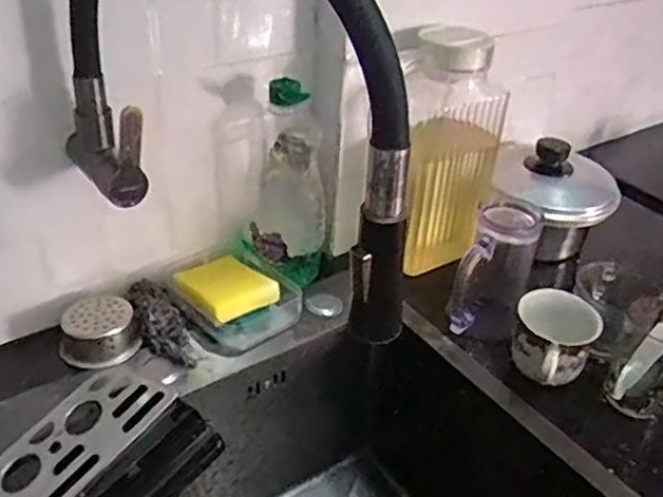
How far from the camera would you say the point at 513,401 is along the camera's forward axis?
1.979ft

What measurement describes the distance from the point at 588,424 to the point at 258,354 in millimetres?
309

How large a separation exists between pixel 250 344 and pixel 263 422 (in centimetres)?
9.3

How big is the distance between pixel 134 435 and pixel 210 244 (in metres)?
0.26

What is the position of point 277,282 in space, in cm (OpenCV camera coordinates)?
(-5.4, 3.4, 66.8)

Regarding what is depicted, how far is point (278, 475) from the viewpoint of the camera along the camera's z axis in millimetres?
719

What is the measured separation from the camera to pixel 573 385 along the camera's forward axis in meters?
0.63

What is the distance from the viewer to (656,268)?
100.1cm

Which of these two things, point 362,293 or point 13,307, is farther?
point 13,307

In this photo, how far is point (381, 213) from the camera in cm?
38.3

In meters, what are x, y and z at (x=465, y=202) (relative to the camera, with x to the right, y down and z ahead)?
(0.147, -0.051, 0.733)

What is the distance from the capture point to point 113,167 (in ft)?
1.71

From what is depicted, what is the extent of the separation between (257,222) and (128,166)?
20.8cm

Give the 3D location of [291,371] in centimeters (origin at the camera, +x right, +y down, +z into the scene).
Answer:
(-3.9, 12.3, 67.0)

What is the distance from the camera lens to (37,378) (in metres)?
0.66

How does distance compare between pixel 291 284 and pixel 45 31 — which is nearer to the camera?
pixel 45 31

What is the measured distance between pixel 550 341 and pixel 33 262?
470 millimetres

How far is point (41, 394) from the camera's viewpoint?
579 mm

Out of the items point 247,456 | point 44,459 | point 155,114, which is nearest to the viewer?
point 44,459

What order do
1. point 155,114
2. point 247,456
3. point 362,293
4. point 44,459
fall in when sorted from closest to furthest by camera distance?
1. point 362,293
2. point 44,459
3. point 155,114
4. point 247,456

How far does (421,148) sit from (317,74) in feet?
0.42

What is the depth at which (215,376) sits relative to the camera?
63.6 centimetres

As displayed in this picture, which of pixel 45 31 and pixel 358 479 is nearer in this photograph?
pixel 45 31
